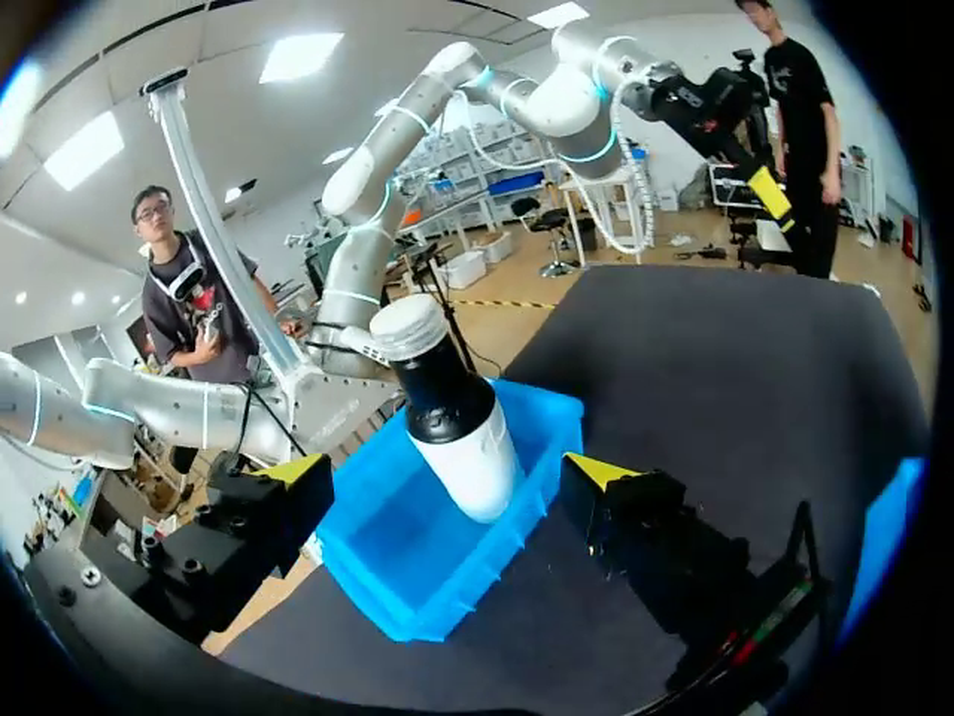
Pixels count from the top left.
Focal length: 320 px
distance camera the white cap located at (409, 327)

165 mm

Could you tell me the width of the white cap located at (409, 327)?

39 mm

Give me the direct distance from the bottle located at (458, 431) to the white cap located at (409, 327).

72 mm

